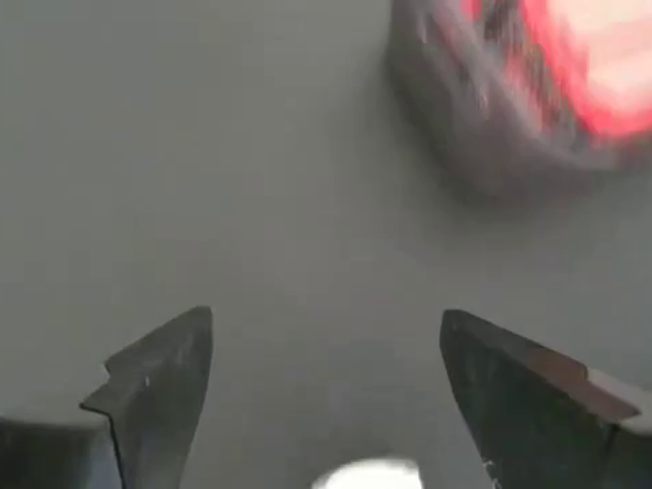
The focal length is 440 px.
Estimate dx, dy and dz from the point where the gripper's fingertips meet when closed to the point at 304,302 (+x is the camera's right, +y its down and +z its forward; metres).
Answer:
(-0.012, 0.010, 0.109)

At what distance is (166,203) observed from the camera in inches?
8.90

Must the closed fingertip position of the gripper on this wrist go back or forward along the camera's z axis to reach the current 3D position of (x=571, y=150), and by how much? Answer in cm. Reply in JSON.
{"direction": "forward", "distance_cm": 4.8}

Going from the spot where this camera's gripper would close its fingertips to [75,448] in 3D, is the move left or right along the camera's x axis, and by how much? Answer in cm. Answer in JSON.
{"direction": "left", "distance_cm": 2.8}

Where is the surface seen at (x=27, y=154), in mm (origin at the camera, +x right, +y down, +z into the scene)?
(-164, -50, 228)

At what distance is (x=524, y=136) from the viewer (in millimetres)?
170

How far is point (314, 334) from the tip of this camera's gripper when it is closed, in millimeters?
109

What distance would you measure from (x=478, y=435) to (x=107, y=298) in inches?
7.36

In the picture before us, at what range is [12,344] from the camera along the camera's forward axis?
206 millimetres

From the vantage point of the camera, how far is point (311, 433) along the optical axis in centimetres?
20.6

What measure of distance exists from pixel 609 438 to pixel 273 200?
186 mm

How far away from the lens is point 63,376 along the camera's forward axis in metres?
0.204

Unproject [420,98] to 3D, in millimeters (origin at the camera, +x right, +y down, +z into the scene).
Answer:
(49, -76, 235)

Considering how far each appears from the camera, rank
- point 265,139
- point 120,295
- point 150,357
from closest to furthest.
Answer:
point 150,357 < point 120,295 < point 265,139

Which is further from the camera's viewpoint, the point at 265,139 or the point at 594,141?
the point at 265,139

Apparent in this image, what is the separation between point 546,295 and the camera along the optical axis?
0.227 meters

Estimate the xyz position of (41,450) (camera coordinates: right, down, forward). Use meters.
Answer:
(-0.028, 0.020, 0.040)

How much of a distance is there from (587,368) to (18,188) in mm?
261

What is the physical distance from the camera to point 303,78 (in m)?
0.246

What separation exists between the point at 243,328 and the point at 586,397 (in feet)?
0.549

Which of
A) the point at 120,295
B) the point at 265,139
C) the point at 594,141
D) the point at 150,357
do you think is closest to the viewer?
the point at 150,357

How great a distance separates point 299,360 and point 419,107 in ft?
0.482

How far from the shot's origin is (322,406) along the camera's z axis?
209 mm

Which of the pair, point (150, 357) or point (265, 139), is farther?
point (265, 139)

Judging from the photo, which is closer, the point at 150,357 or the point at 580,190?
the point at 150,357

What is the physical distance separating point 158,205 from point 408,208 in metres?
0.131

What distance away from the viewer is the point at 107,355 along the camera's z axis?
20.8cm
